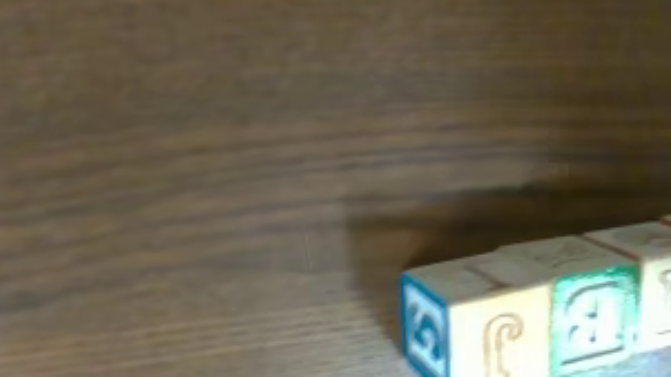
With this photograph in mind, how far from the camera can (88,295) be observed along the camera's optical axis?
0.180m

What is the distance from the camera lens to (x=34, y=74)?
0.168 m

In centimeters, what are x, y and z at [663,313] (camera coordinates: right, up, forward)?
(9.5, -3.6, 20.3)

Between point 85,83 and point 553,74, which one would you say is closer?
point 85,83

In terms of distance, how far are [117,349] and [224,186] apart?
0.050 meters

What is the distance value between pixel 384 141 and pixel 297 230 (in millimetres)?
34

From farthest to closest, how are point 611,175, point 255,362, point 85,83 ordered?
1. point 611,175
2. point 255,362
3. point 85,83

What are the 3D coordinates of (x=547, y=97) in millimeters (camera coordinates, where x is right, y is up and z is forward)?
(62, 27, 212)

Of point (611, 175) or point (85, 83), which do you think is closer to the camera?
point (85, 83)

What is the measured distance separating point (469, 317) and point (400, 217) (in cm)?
3.7

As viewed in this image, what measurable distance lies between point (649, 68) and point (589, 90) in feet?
0.076

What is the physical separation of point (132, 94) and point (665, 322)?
159mm

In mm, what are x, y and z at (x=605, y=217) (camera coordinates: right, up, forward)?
(87, -9, 227)

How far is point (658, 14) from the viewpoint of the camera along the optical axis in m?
0.219

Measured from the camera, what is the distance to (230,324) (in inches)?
7.61

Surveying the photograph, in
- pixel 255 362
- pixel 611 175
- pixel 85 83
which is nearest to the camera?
pixel 85 83

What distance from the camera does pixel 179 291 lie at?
18.7cm

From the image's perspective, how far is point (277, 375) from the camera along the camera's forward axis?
7.89 inches

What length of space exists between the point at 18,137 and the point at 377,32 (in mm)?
91

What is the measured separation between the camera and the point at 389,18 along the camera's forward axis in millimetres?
192

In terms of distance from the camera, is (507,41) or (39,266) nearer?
(39,266)

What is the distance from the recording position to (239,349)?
0.195 metres

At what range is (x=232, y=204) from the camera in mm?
188
